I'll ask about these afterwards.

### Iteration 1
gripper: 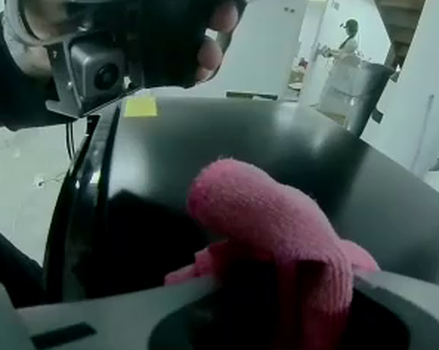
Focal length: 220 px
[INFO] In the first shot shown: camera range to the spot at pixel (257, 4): 2.7 m.

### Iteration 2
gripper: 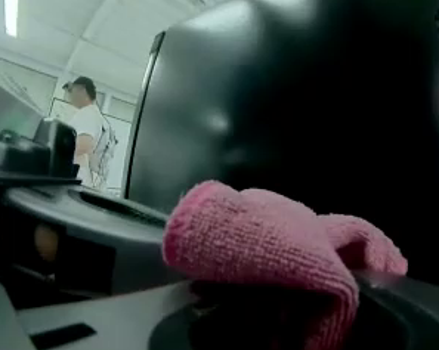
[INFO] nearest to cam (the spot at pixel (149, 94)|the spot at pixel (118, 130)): The spot at pixel (149, 94).
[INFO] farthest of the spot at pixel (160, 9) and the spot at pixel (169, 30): The spot at pixel (160, 9).
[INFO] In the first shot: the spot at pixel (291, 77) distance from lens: 3.5 m.
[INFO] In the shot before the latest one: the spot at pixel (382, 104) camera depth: 1.5 m.
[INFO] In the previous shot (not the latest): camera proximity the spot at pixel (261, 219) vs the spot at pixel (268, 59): The spot at pixel (261, 219).
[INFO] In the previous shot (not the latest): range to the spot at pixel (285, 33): 3.0 m.
